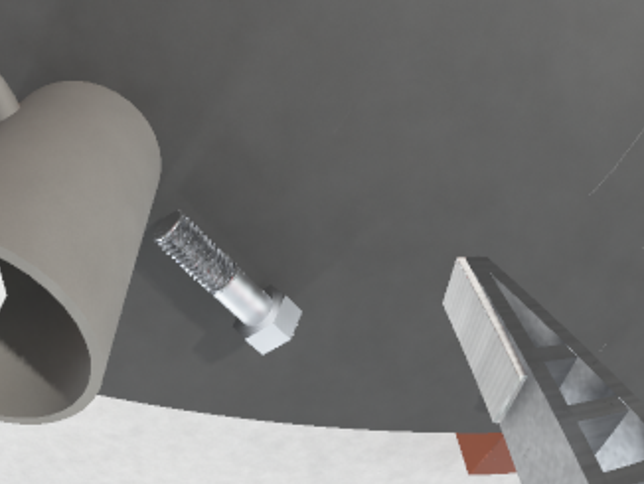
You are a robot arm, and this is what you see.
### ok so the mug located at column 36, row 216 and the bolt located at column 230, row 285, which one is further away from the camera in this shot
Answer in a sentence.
As for the mug located at column 36, row 216 and the bolt located at column 230, row 285, the farther away is the bolt.

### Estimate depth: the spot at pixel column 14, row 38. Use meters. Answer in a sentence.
In camera coordinates, the spot at pixel column 14, row 38 has a depth of 0.156 meters.

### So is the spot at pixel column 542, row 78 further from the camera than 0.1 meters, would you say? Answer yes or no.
yes

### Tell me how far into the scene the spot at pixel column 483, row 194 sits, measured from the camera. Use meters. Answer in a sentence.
The depth of the spot at pixel column 483, row 194 is 0.219 meters.

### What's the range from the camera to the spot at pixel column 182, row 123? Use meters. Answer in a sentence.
The distance from the camera to the spot at pixel column 182, row 123 is 0.185 meters.

